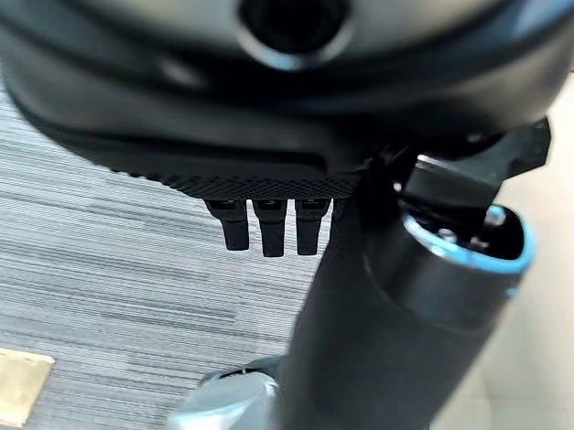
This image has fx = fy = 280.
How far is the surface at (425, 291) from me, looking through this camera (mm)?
59
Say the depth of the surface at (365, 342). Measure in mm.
71
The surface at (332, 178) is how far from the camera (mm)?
76
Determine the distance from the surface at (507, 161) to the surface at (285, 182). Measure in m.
0.053
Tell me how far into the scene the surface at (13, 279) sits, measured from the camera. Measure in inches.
26.4
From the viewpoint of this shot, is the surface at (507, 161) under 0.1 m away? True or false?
true
